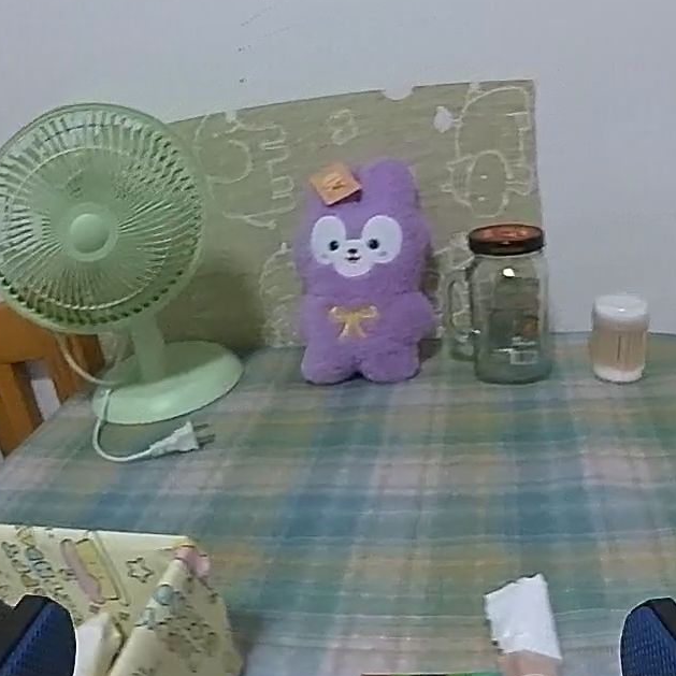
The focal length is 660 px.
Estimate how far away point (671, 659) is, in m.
0.090
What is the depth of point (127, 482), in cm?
56.4
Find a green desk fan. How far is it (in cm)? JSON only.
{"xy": [91, 201], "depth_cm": 52.3}
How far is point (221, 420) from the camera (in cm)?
63.9
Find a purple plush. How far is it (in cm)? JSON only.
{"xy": [360, 249], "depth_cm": 63.0}
